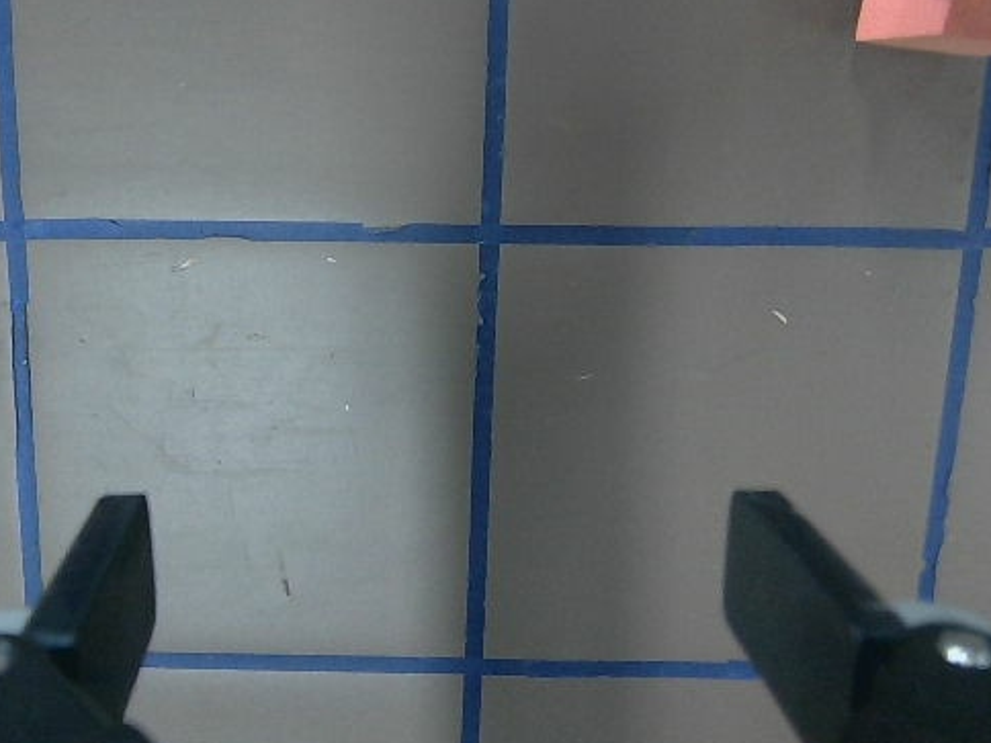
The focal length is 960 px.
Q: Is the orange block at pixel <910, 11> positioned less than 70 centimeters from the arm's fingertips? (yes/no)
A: Yes.
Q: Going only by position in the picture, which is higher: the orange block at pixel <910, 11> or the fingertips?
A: The orange block at pixel <910, 11>.
